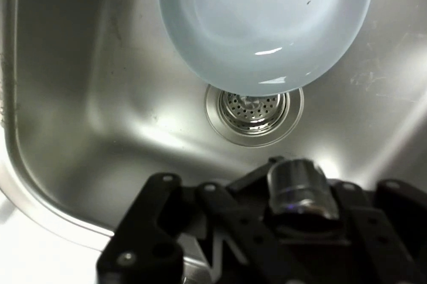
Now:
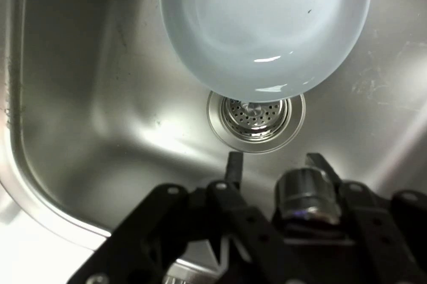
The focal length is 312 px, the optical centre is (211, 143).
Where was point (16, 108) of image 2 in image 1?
[11, 107]
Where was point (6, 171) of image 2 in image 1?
[1, 171]
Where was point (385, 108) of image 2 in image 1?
[383, 99]
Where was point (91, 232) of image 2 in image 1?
[90, 230]
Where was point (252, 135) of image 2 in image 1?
[250, 128]
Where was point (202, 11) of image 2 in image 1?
[199, 3]
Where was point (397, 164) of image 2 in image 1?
[394, 155]
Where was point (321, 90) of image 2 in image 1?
[319, 82]
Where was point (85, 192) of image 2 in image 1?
[83, 190]
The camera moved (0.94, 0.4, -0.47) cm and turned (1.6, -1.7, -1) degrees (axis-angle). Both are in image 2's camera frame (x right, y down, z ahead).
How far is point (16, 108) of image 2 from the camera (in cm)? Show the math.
Same point in image 1: (11, 107)
Lens distortion: small
Corrected for the turn = (11, 107) rotated by (-1.6, 1.7, 1) degrees = (25, 113)
Disparity in x = 25 - 16 = 9 px, too small to triangulate
Estimated depth ≈ 25.9 cm
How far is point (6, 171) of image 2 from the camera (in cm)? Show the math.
Same point in image 1: (1, 171)
Lens distortion: small
Corrected for the turn = (1, 171) rotated by (-1.6, 1.7, 1) degrees = (13, 176)
Disparity in x = 13 - 6 = 7 px, too small to triangulate
Estimated depth ≈ 28.7 cm
